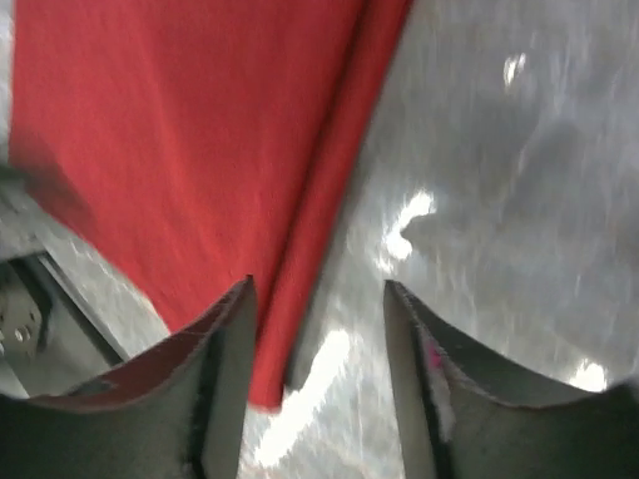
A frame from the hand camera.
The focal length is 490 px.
Query: Which is nearer to the camera, would you say: the surface at [439, 231] or the surface at [211, 72]?
Result: surface at [439, 231]
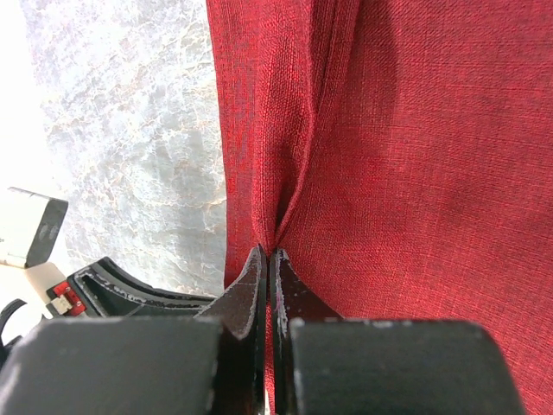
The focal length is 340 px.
Query: Which is nearer to the camera, would you say: the surface at [508, 257] or the surface at [311, 318]?
Result: surface at [311, 318]
